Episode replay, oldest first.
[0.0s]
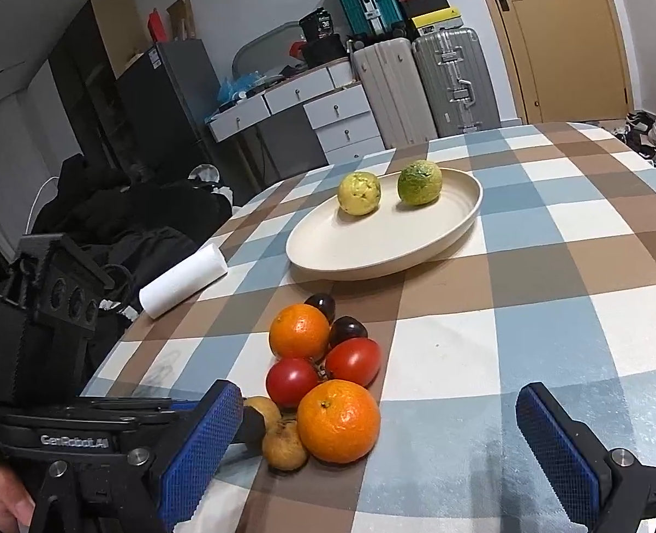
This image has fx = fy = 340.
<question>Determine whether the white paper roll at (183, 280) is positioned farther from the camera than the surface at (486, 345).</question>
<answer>yes</answer>
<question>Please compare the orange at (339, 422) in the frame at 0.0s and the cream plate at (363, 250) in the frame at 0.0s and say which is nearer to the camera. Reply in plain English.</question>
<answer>Out of the orange at (339, 422) in the frame at 0.0s and the cream plate at (363, 250) in the frame at 0.0s, closest to the camera is the orange.</answer>
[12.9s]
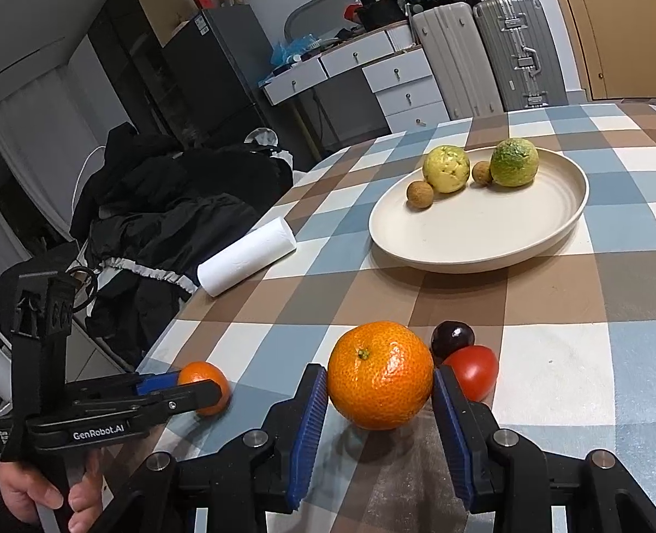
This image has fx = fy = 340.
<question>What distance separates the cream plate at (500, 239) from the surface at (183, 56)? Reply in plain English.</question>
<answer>A straight line from the cream plate at (500, 239) to the surface at (183, 56) would be 97.9 in long.</answer>
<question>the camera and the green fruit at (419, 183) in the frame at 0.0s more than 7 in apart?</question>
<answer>yes</answer>
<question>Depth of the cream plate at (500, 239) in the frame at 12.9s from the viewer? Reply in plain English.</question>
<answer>Looking through the camera, the cream plate at (500, 239) in the frame at 12.9s is about 9.2 in away.</answer>
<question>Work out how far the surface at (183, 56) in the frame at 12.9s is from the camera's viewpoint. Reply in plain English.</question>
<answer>From the lens, the surface at (183, 56) in the frame at 12.9s is about 73.2 in away.</answer>
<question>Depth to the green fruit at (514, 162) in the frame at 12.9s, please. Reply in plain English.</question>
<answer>The distance from the camera to the green fruit at (514, 162) in the frame at 12.9s is 10.0 in.</answer>
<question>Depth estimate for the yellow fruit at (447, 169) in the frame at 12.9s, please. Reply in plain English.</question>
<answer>The range from the camera to the yellow fruit at (447, 169) in the frame at 12.9s is 11.7 in.</answer>
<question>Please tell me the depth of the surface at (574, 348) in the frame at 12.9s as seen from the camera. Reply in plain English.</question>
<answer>The depth of the surface at (574, 348) in the frame at 12.9s is 5.5 in.</answer>
